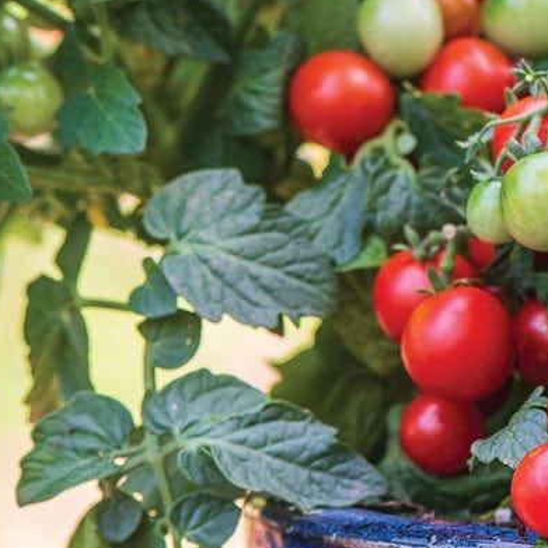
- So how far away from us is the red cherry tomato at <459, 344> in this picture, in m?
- 0.550 m.
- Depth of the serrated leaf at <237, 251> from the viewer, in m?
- Close to 0.590 m.
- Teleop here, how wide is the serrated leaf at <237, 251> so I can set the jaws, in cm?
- Roughly 3.8 cm.
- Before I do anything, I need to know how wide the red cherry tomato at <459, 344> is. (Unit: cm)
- Somewhere near 3.0 cm.
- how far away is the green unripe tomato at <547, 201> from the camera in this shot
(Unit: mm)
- Looks like 516 mm.
